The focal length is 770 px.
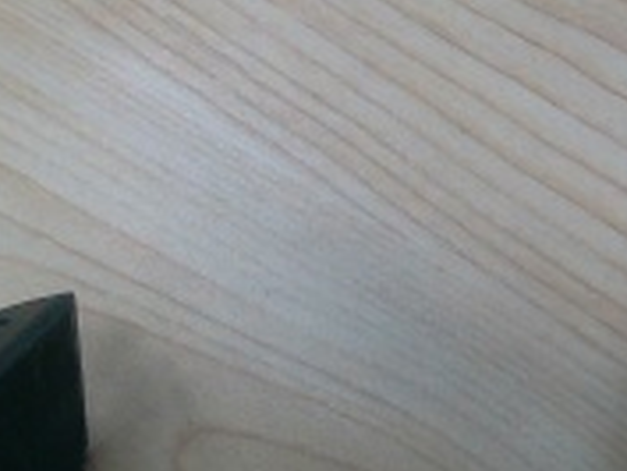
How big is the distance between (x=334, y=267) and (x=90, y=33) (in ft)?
0.214

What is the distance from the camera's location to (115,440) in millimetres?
102

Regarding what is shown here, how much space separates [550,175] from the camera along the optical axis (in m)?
0.124

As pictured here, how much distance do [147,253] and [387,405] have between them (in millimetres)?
43

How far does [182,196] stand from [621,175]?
70mm

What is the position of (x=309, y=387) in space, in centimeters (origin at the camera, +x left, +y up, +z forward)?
(0.0, -2.1, 10.6)

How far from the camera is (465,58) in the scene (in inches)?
5.44

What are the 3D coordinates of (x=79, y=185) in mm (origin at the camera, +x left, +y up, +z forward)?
(37, 8, 124)

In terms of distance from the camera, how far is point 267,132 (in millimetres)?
130

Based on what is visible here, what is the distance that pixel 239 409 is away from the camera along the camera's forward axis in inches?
4.10

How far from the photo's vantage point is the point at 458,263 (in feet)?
0.380

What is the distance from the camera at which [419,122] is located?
0.130 m

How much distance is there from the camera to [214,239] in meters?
0.119

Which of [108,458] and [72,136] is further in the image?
[72,136]

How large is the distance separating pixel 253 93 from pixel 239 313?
0.137ft

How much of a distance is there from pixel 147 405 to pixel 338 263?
3.5 centimetres

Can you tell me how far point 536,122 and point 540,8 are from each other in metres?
0.027

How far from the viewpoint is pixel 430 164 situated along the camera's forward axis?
0.126 metres

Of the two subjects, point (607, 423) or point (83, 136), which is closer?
point (607, 423)

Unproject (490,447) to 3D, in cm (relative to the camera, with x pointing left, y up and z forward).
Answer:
(-2.4, -2.8, 10.1)

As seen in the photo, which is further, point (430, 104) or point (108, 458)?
point (430, 104)
